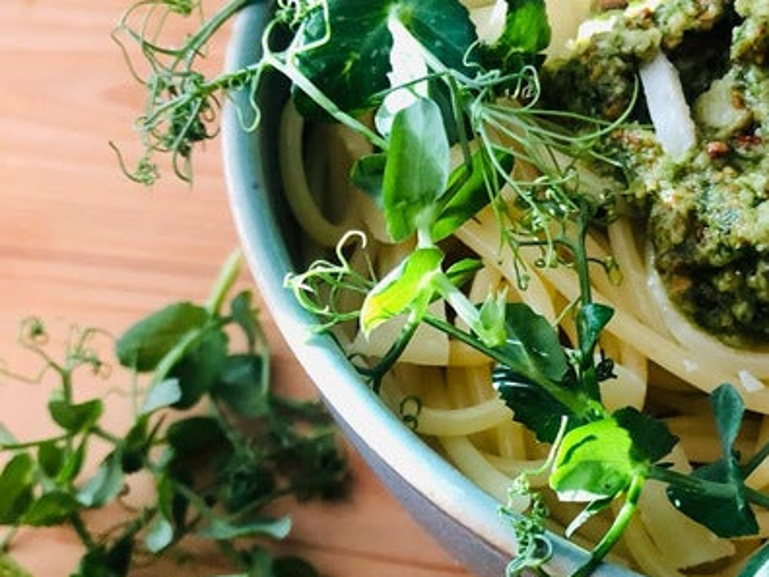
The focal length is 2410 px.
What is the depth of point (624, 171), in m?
0.336
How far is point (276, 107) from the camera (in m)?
0.356
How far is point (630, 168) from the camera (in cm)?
33.4
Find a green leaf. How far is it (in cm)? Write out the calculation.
Position in the image: (719, 476)
Edges: (715, 533), (725, 383)
Size in pixels = √((725 - 715)² + (533 - 383)²) = 150 px
True size ≈ 1.9 cm
Depth = focal length × true size / size in pixels = 2410 × 1.9 / 150 = 30.5 cm
